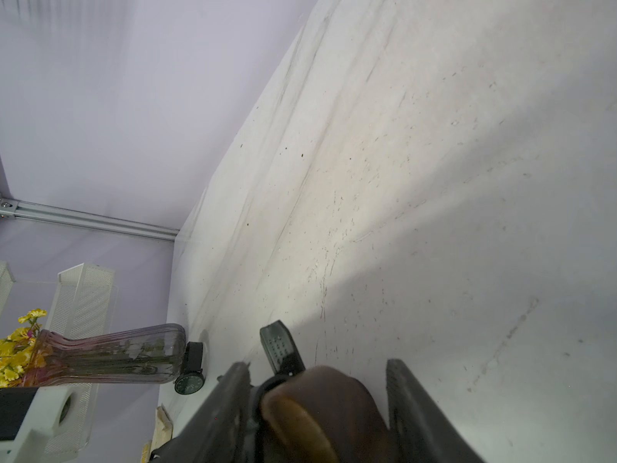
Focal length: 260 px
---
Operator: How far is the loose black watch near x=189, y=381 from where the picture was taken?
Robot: approximately 40.5 centimeters
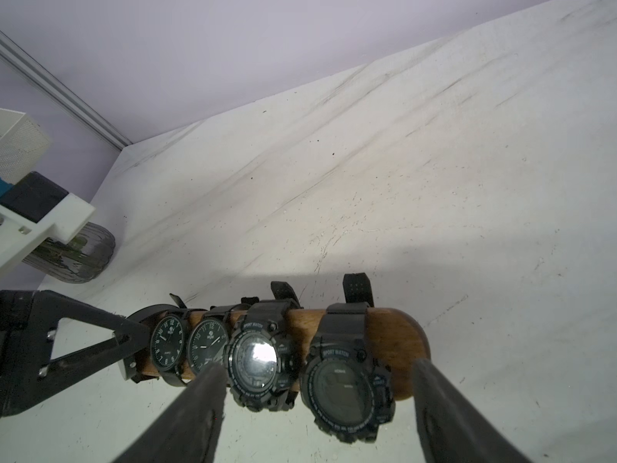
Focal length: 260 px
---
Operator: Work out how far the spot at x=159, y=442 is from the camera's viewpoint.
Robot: approximately 6.2 centimeters
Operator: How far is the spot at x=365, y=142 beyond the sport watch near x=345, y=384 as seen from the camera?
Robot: approximately 22.8 centimeters
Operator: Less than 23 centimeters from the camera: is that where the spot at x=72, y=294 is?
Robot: no
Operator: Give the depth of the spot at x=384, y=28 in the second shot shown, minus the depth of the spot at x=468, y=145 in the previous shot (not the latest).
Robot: 26.5 centimeters
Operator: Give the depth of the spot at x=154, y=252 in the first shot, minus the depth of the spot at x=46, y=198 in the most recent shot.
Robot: 59.7 centimeters
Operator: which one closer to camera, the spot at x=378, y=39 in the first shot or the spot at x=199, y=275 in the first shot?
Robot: the spot at x=378, y=39 in the first shot
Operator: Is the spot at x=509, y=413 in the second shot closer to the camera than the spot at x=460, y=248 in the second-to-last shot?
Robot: no
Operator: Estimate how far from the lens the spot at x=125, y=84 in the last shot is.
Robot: approximately 59.6 centimeters
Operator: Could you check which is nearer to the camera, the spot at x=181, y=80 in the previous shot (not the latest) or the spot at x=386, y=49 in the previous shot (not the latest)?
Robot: the spot at x=386, y=49 in the previous shot (not the latest)
